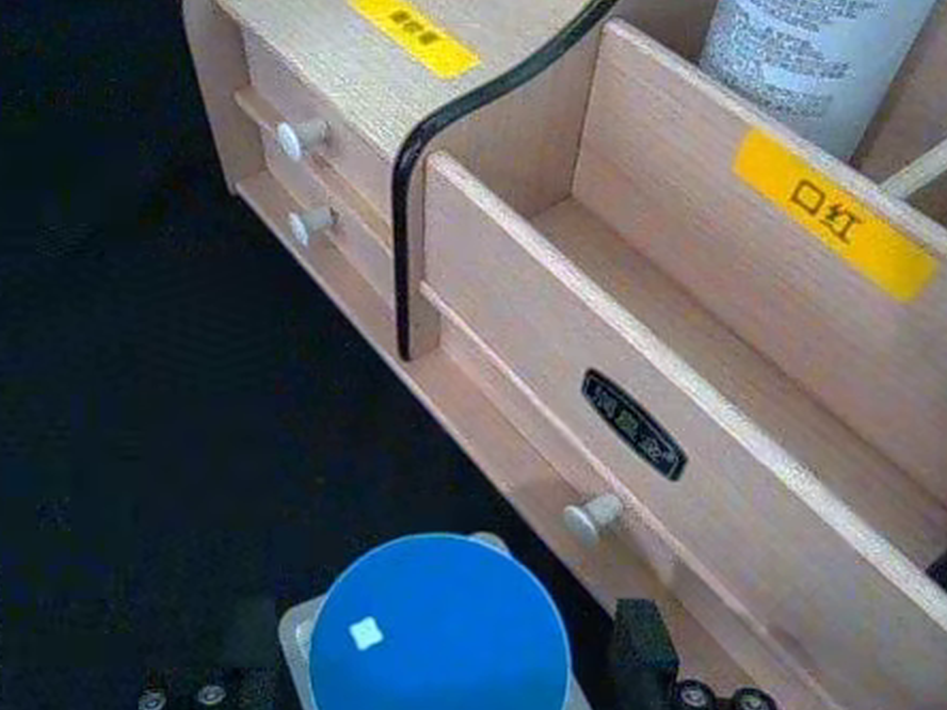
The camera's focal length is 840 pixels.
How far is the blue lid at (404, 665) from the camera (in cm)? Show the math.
Real size ~ 5.2 cm
Endpoints: (312, 665), (568, 665)
Apparent size = 568 - 312 = 256 px
Distance = focal length * real size / apparent size = 840 * 5.2 / 256 = 17.1 cm
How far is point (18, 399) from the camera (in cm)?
27.1
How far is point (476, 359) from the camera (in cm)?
25.2
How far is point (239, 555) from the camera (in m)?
0.240
